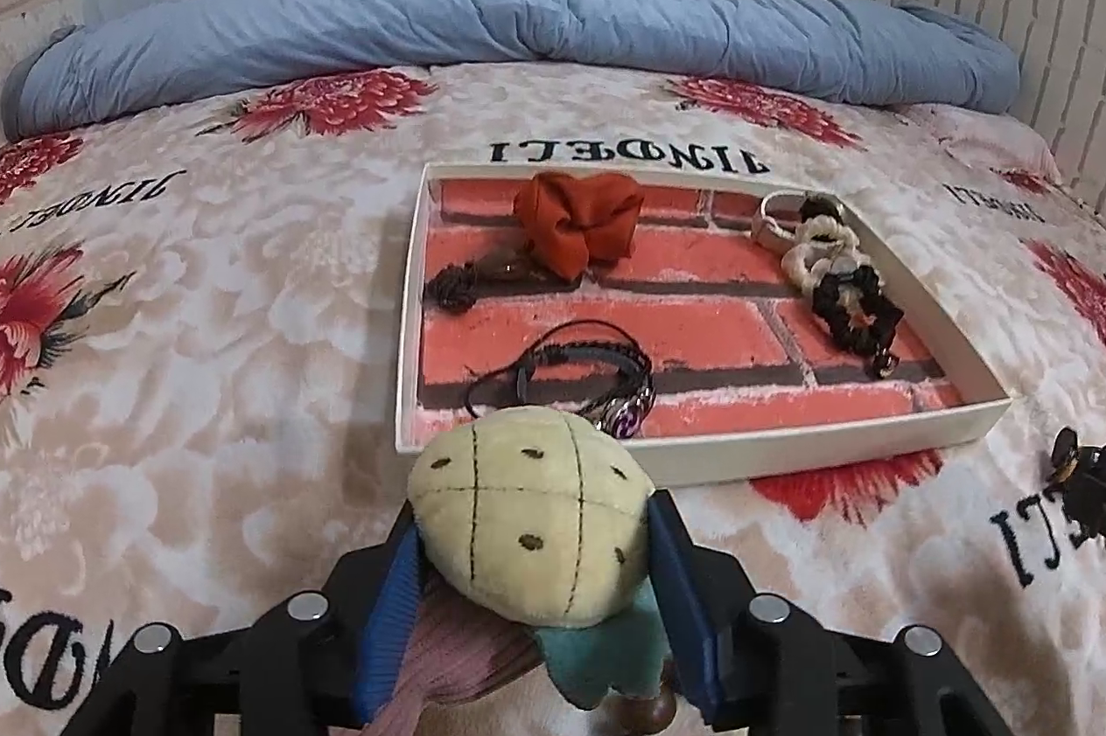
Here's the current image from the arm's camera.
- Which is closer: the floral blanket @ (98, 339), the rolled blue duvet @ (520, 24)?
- The floral blanket
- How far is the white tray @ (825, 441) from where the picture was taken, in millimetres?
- 205 millimetres
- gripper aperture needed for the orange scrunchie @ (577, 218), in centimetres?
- 6.5 centimetres
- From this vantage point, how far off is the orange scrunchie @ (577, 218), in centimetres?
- 28.5 centimetres
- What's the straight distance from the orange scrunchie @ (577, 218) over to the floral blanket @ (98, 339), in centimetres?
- 30.1 centimetres
